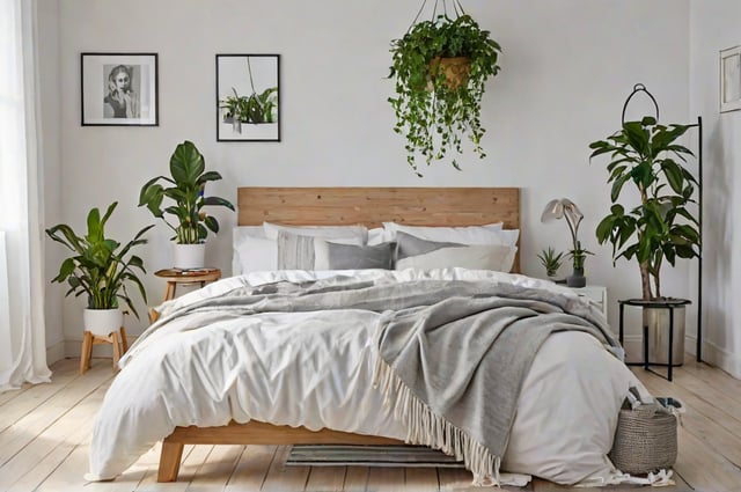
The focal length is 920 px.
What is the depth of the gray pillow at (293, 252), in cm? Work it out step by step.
Edge pixels: (284, 230), (284, 270)
Physical size ≈ 24.1 cm
Size in pixels = 270 - 230 = 40 px
Depth = focal length * physical size / size in pixels = 920 * 24.1 / 40 = 554.3 cm
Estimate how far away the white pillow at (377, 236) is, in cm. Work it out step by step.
Edge pixels: (366, 242), (390, 237)
Physical size ≈ 15.9 cm
Size in pixels = sqrt((390 - 366)^2 + (242 - 237)^2) = 25 px
Depth = focal length * physical size / size in pixels = 920 * 15.9 / 25 = 585.1 cm
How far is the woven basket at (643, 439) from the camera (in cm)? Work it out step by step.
Edge pixels: (643, 402), (643, 475)
Physical size ≈ 27.6 cm
Size in pixels = 475 - 402 = 73 px
Depth = focal length * physical size / size in pixels = 920 * 27.6 / 73 = 347.8 cm
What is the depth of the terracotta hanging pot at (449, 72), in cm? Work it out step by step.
Edge pixels: (429, 71), (470, 71)
Physical size ≈ 25.2 cm
Size in pixels = 470 - 429 = 41 px
Depth = focal length * physical size / size in pixels = 920 * 25.2 / 41 = 565.5 cm
